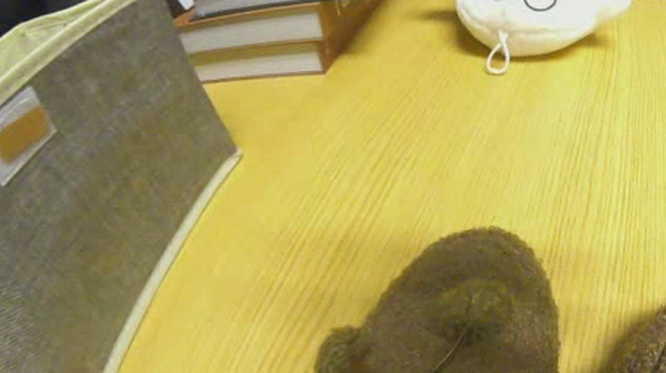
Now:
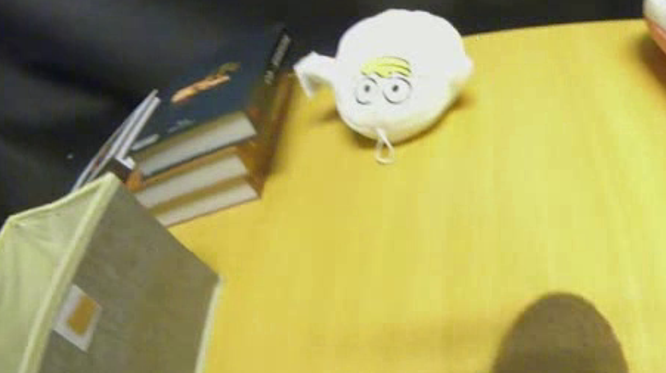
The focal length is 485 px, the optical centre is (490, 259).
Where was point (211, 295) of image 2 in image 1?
[218, 168]
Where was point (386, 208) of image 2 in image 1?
[483, 123]
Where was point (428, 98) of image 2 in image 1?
[571, 16]
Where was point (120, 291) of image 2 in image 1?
[92, 118]
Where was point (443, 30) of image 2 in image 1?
out of view
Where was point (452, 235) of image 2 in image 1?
[566, 176]
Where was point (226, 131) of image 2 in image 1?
out of view
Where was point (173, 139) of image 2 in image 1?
out of view
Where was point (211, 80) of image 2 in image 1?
out of view
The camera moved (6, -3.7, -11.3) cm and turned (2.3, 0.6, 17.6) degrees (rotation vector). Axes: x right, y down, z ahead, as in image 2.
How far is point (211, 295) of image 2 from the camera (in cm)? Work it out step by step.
Same point in image 1: (218, 168)
Lens distortion: too large to triangulate
Depth: about 41.5 cm
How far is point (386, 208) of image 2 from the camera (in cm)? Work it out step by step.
Same point in image 1: (483, 123)
Lens distortion: too large to triangulate
Depth: about 46.2 cm
